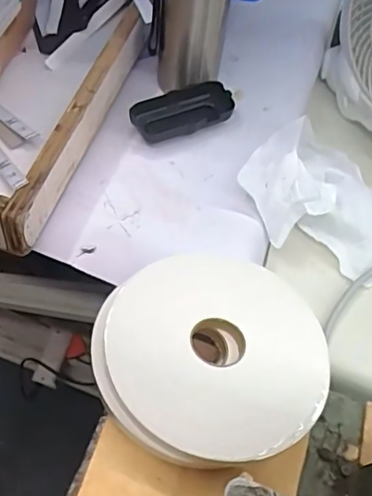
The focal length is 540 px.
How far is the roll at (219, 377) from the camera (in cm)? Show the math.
Edge pixels: (92, 360), (329, 360)
Physical size ≈ 18.4 cm
Size in the image = 329 - 92 = 237 px
Depth = focal length * physical size / size in the image = 540 * 18.4 / 237 = 41.9 cm
